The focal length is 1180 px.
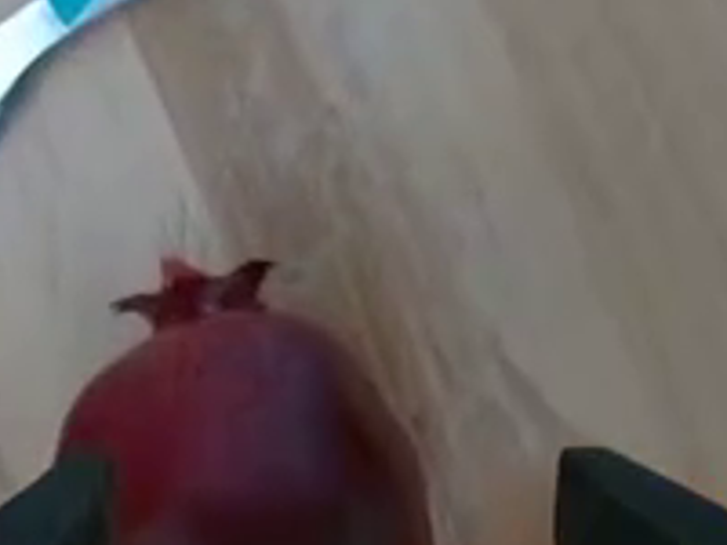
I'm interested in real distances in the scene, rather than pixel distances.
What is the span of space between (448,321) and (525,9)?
44 mm

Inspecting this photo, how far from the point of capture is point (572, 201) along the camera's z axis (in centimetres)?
16.6

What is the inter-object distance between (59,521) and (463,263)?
0.090m

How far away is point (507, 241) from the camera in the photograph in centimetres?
16.6

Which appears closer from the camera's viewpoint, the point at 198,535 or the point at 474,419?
the point at 198,535

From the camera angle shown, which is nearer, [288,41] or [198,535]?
[198,535]

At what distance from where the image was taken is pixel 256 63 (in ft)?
0.536

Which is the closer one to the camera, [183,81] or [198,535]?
[198,535]

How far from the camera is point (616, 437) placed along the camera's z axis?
6.61 inches

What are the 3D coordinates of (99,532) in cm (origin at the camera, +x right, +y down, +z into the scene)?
(-2.1, 2.0, 9.0)

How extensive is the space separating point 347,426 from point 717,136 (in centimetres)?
6.9

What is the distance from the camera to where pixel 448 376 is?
0.167 metres

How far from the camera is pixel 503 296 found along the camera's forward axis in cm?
16.6

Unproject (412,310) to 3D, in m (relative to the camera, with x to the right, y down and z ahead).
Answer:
(0.006, 0.005, 0.166)

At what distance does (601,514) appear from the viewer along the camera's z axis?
9.7 centimetres

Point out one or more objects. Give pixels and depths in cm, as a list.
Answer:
- dark red fruit [252,525]: 12.5 cm

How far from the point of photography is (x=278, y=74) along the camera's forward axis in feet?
0.537

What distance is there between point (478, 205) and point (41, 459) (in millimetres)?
72
